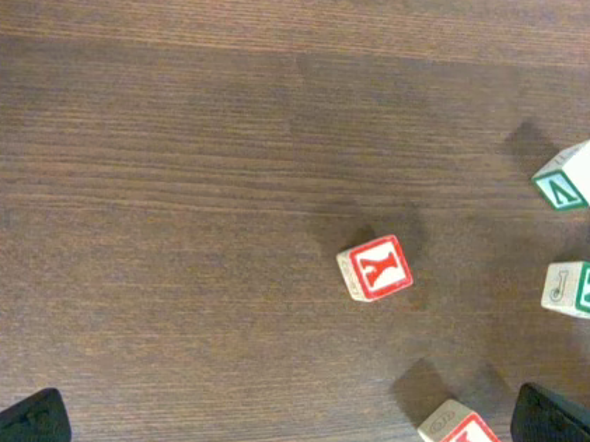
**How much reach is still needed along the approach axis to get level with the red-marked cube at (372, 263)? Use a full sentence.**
Ignoring sideways offset, the red-marked cube at (372, 263) is ahead of the fingertips along the tool axis by 6.0 inches.

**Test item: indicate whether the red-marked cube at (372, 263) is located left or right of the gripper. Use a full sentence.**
The red-marked cube at (372, 263) lies to the gripper's right.

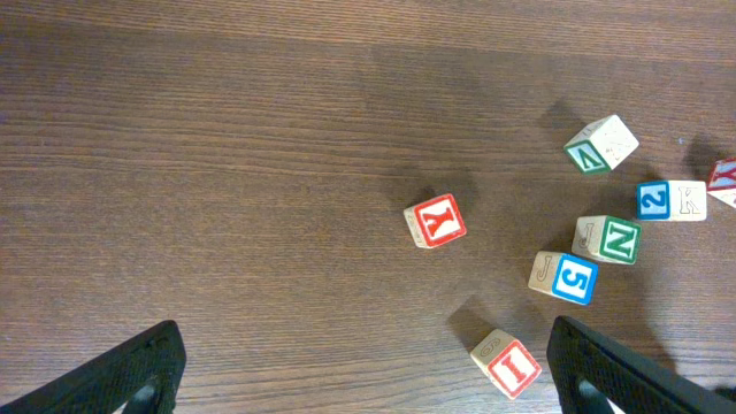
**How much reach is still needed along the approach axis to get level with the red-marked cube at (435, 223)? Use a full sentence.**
Ignoring sideways offset, the red-marked cube at (435, 223) is ahead of the fingertips along the tool axis by 5.9 inches.

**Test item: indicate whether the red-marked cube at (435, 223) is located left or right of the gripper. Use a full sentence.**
The red-marked cube at (435, 223) lies to the gripper's right.

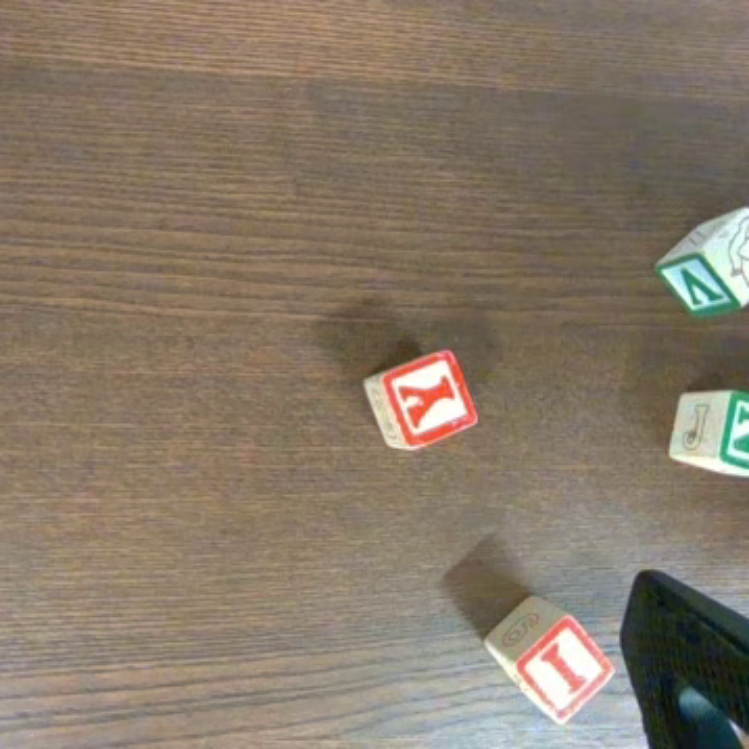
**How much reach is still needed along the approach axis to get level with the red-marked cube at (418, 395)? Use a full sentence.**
Ignoring sideways offset, the red-marked cube at (418, 395) is ahead of the fingertips along the tool axis by 6.0 inches.

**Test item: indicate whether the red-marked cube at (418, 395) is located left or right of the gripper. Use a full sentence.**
The red-marked cube at (418, 395) lies to the gripper's right.

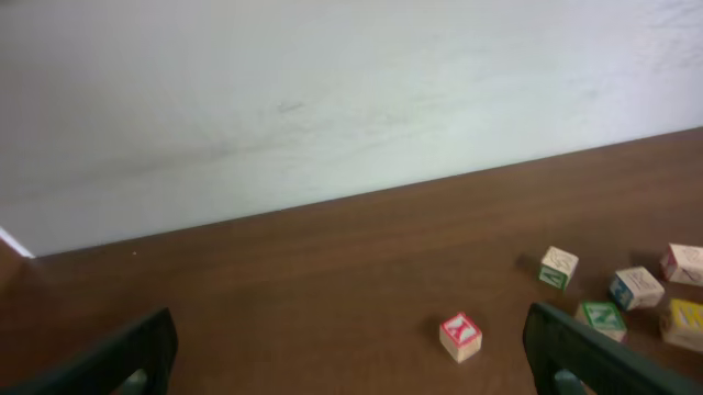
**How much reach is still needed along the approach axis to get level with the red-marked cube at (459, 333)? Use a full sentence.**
Ignoring sideways offset, the red-marked cube at (459, 333) is ahead of the fingertips along the tool axis by 7.5 inches.

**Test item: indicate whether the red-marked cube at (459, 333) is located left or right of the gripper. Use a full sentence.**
The red-marked cube at (459, 333) lies to the gripper's right.

